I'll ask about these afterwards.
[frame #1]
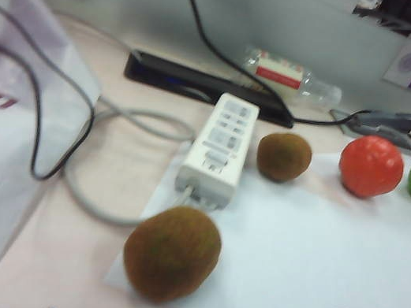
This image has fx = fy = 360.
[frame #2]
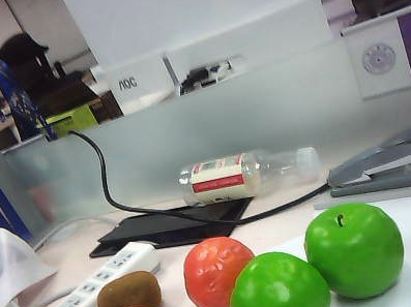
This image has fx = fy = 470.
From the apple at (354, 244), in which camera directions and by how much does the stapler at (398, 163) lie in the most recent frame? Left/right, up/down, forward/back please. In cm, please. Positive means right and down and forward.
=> 9.5, -7.3, 15.0
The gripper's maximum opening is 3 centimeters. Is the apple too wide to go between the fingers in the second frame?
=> yes
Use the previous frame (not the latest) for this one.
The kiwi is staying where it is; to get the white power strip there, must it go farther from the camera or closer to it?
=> closer
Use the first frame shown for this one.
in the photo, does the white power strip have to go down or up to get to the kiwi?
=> down
